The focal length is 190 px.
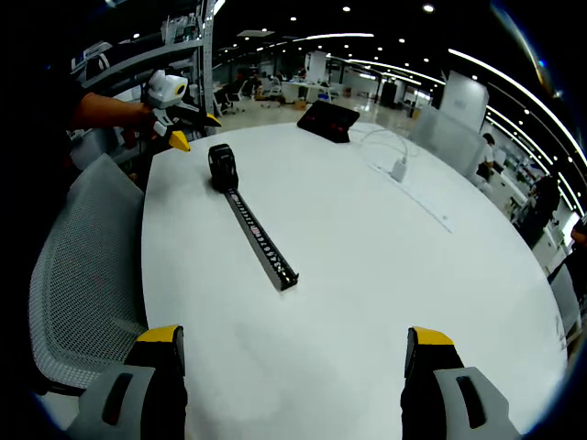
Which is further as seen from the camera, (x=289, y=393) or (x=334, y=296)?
(x=334, y=296)

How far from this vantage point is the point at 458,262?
0.897 feet

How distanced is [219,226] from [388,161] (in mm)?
488

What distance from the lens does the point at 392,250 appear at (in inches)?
11.17

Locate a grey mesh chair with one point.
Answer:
(83, 276)

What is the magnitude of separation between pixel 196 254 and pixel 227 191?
0.149m

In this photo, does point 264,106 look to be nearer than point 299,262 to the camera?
No

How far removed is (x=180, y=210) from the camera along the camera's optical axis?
316 millimetres

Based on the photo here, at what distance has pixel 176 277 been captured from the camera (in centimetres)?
23.0

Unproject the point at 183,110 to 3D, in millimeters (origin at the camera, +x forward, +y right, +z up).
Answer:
(297, -233, 256)

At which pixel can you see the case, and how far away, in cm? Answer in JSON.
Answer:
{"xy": [221, 165], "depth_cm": 33.8}

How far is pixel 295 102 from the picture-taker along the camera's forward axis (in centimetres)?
378.4

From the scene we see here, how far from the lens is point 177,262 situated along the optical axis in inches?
9.69

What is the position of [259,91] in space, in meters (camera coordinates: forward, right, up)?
(3.776, -0.887, 3.467)

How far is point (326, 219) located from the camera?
319 mm

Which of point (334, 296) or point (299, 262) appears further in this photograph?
point (299, 262)

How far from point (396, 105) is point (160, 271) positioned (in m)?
6.343

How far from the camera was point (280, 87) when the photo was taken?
12.240 feet

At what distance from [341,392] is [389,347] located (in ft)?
0.257
